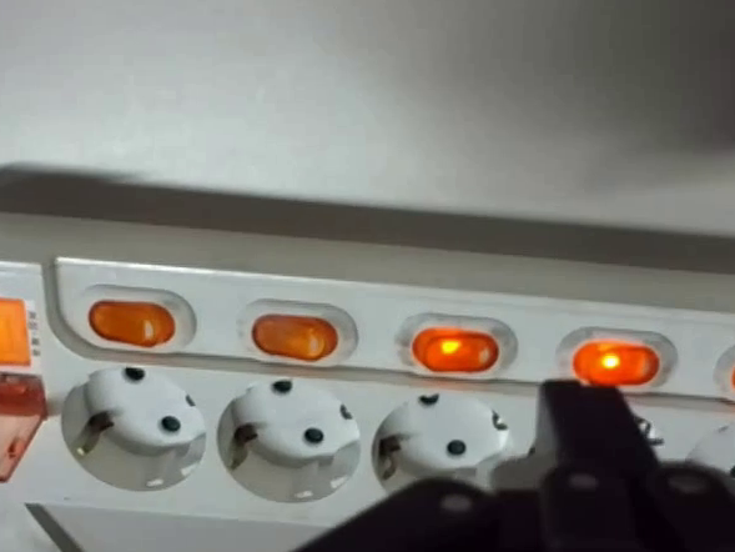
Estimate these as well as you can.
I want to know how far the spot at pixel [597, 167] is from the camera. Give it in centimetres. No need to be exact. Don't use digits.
twenty-five centimetres

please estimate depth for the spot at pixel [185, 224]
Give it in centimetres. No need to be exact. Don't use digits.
twenty-seven centimetres

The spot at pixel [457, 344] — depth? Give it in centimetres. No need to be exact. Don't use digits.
twenty-four centimetres

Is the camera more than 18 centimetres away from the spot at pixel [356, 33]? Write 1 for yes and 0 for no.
1

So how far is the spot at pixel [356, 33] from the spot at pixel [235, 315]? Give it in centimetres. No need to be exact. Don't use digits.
eight centimetres

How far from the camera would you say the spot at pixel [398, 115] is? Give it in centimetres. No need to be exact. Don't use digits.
twenty-five centimetres

